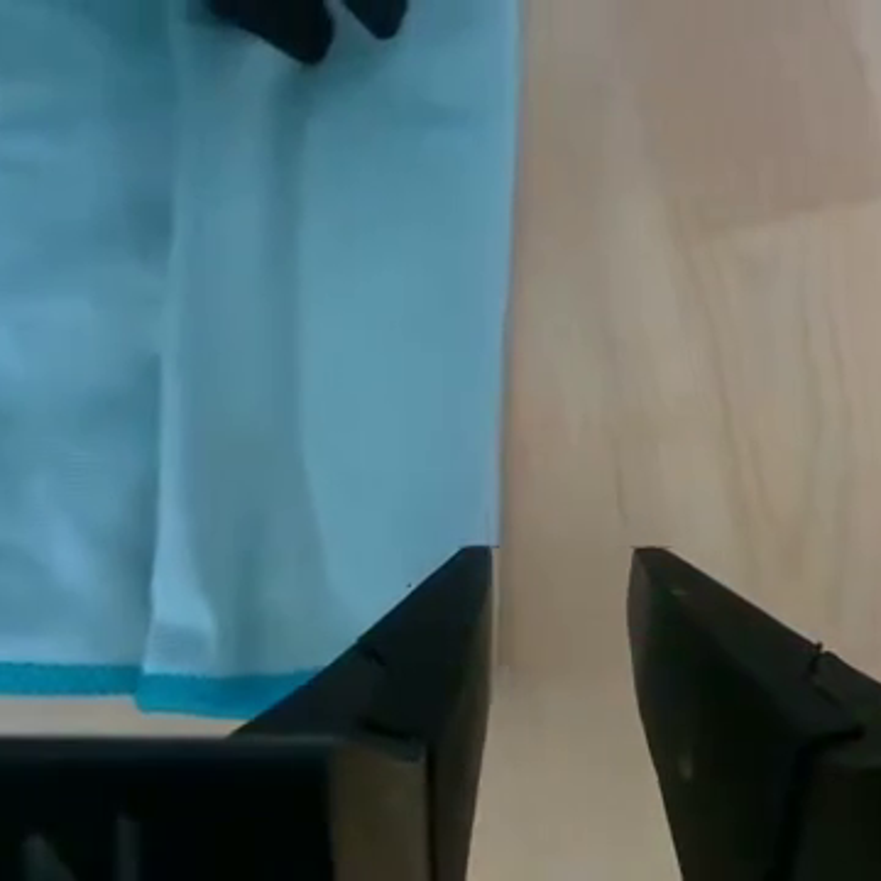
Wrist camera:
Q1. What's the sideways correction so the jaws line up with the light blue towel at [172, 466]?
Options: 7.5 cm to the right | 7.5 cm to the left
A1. 7.5 cm to the left

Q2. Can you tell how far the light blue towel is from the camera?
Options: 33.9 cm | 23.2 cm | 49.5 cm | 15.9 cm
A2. 15.9 cm

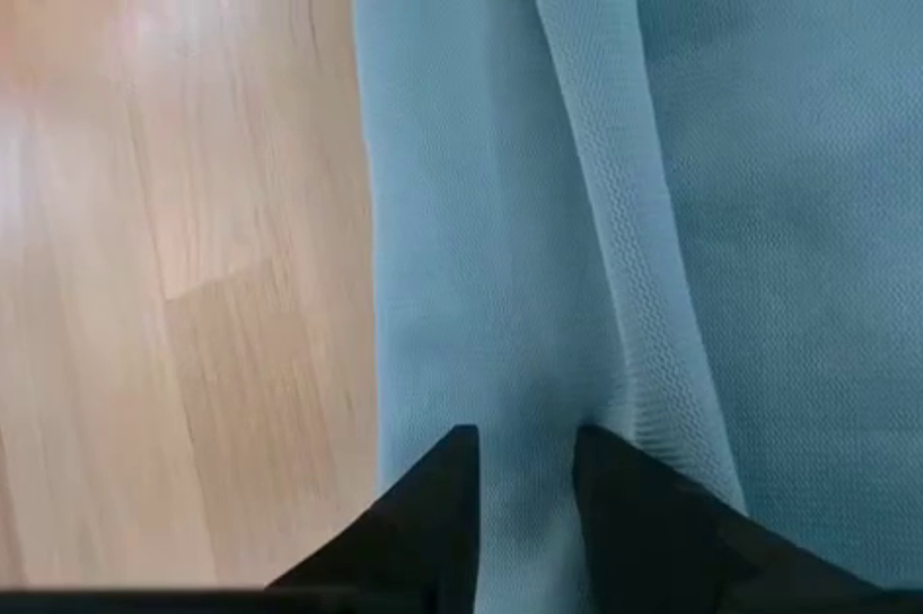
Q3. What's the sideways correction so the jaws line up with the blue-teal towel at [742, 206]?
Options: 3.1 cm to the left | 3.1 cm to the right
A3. 3.1 cm to the right

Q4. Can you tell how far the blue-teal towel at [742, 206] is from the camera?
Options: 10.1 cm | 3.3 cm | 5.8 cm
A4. 10.1 cm

